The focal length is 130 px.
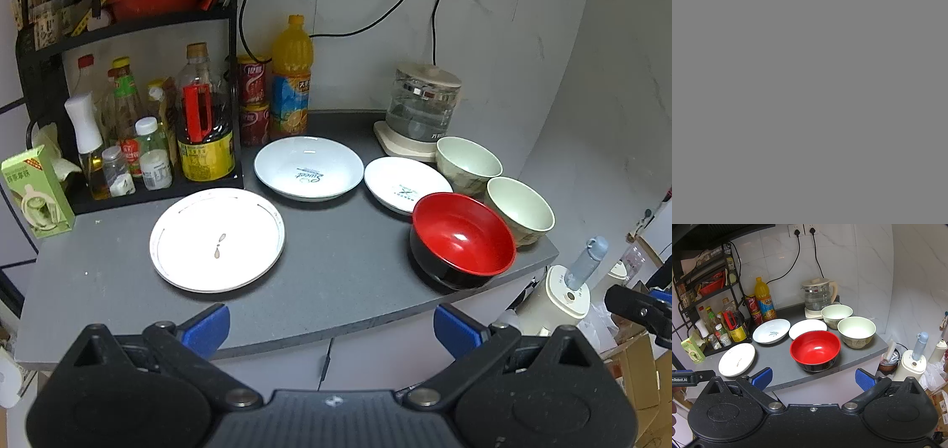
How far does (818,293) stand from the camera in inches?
23.88

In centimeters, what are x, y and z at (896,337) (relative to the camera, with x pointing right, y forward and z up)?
(77.9, 100.4, 0.9)

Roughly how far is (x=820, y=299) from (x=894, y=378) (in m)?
0.752

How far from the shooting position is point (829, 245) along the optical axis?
62.9 centimetres

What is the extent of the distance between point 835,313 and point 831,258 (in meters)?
0.368

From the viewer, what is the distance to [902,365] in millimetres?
656

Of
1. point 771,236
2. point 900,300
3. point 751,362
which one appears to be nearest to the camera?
point 751,362

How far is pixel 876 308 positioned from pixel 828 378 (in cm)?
80.6

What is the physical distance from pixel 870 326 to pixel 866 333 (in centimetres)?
3.4

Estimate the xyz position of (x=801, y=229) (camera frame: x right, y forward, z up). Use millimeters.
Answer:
(-67, 533, 618)

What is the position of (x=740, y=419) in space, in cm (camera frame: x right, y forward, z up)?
(-3.1, 4.1, -3.5)

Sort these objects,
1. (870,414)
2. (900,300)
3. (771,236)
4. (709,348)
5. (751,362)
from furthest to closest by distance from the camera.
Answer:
(900,300)
(709,348)
(771,236)
(751,362)
(870,414)

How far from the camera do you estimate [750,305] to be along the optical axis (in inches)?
25.52

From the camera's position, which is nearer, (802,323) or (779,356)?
(779,356)

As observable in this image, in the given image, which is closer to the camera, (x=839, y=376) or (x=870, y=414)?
(x=870, y=414)

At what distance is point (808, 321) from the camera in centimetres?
63.4

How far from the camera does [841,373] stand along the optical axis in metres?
0.458

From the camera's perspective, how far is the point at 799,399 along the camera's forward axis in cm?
49.3

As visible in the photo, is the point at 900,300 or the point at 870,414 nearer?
the point at 870,414

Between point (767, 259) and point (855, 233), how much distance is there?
23.34 inches

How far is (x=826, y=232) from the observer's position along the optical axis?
570 millimetres

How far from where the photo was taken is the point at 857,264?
2.384 ft

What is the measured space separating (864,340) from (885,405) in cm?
39.9
